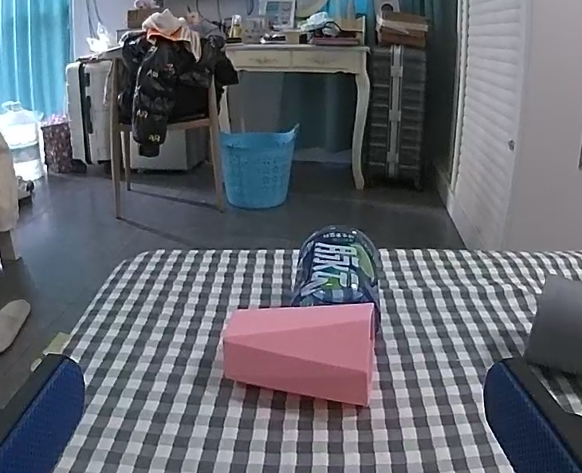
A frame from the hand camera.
For this image, is point column 294, row 270 less than 40 cm away from the camera?
No
What's the camera depth reading for point column 495, row 410 (cm)? Digits only.
10.6
Less than 200 cm from the camera: is that where point column 20, row 99 is?
No
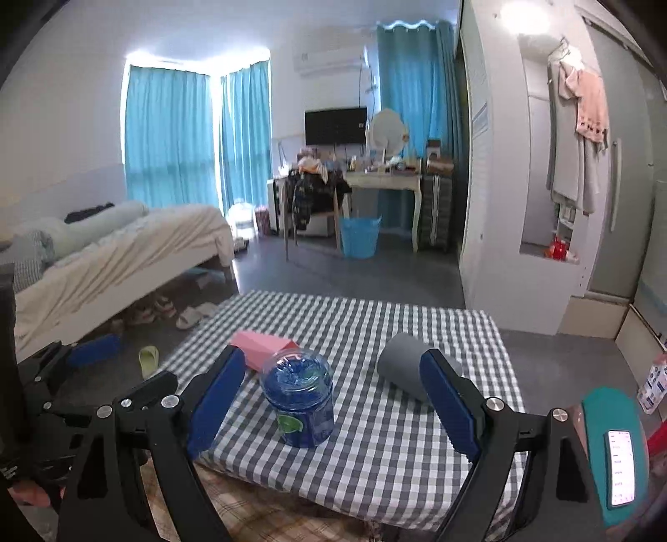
For this image, is the checked tablecloth at column 375, row 450 less than 61 cm away from the camera?
Yes
What's the camera depth reading for point column 327, row 138 (cm)? Digits only.
260.0
Less than 700 cm from the camera: is that where point column 257, row 242 is?
Yes
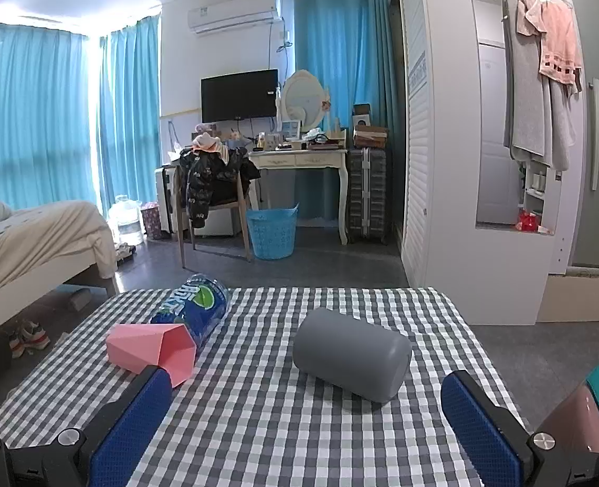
For this image, is point column 355, row 99 less than 100 cm away from the camera?
No
What's the camera depth reading for the grey cup at column 353, row 361 (cm)? Digits only.
27.4
Less than 90 cm from the camera: is that where the blue printed cup at column 198, row 306 is?
Yes
